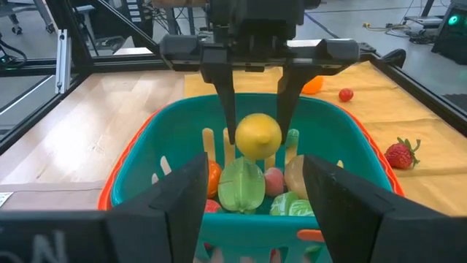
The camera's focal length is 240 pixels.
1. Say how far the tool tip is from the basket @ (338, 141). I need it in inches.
7.2 in
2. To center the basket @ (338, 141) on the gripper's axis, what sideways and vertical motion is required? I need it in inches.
right 4.1 in, then down 1.8 in
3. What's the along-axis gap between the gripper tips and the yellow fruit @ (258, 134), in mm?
101 mm
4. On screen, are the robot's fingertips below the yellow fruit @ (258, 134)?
yes
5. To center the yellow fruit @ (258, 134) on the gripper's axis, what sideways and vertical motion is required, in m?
right 0.012 m, then down 0.021 m
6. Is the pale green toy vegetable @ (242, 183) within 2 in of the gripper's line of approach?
no
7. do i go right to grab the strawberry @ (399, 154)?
yes
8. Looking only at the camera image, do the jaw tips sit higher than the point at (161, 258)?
yes
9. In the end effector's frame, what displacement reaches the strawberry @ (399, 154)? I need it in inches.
right 8.2 in, then down 3.2 in, then forward 7.3 in
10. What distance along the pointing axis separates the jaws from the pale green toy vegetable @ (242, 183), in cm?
11.8 cm
